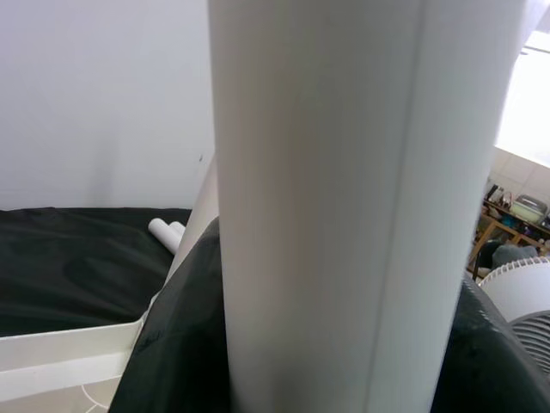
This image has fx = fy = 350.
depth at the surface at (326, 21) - 0.041 meters
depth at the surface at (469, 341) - 0.061 meters
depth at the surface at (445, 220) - 0.053 meters
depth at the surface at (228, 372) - 0.061 meters
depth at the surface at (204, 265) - 0.067 meters
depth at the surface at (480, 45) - 0.043 meters
